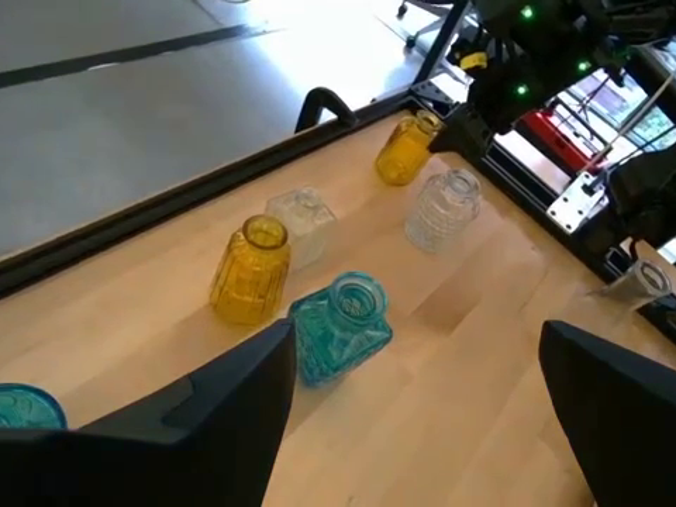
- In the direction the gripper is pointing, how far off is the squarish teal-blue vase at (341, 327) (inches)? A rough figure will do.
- 9 in
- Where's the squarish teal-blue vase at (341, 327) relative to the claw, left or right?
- Left
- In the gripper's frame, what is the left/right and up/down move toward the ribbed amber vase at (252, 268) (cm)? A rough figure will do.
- Left by 11 cm, down by 8 cm
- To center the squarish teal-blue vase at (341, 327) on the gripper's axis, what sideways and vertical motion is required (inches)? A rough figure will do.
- Left by 1 in, down by 5 in
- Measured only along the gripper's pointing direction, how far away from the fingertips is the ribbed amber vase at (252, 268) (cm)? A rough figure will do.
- 26 cm
